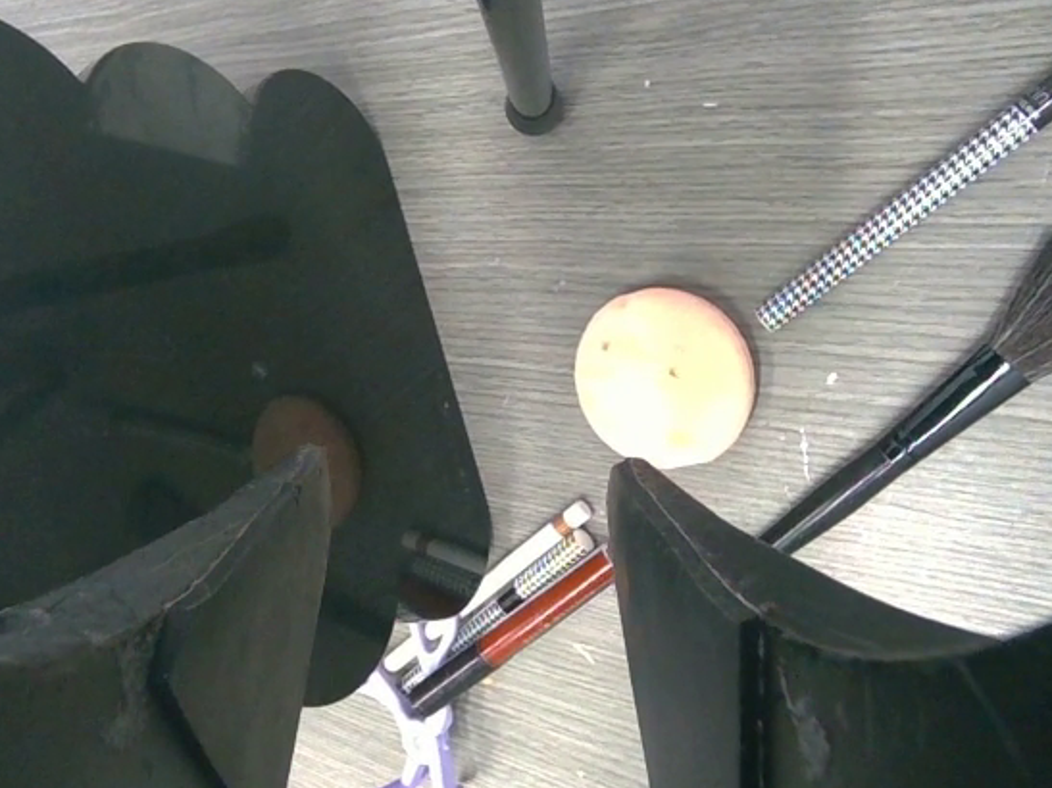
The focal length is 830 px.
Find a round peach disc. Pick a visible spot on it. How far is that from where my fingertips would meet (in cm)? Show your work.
Where the fingertips would meet: at (465, 474), depth ≈ 14.9 cm
Round peach disc: at (664, 358), depth ≈ 26.4 cm
Forward = object depth - fingertip depth = 26.4 - 14.9 = 11.5 cm
Right of the fingertips ≈ 6.1 cm
Down from the fingertips ≈ -2.3 cm
Straight-line distance = sqrt(forward^2 + right^2 + down^2) = sqrt(11.5^2 + 6.1^2 + (-2.3)^2) = 13.2 cm
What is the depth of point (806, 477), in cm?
25.9
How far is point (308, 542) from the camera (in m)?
0.13
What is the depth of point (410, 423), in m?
0.30
